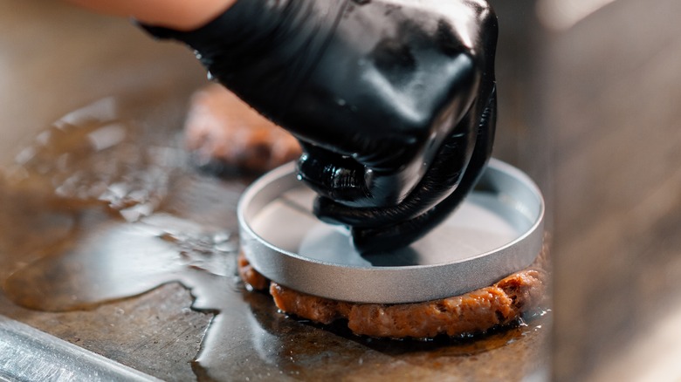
The span of the ground beef patty near (419,314) along its longest direction is 4.2 inches.
